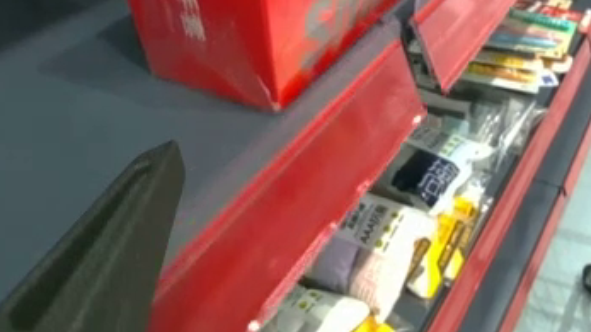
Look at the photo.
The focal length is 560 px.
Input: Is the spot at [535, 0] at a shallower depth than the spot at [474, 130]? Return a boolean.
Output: false
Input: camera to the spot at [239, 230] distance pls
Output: In this image, the depth of the spot at [239, 230] is roughly 181 mm.
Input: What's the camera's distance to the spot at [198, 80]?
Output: The camera is separated from the spot at [198, 80] by 223 mm.
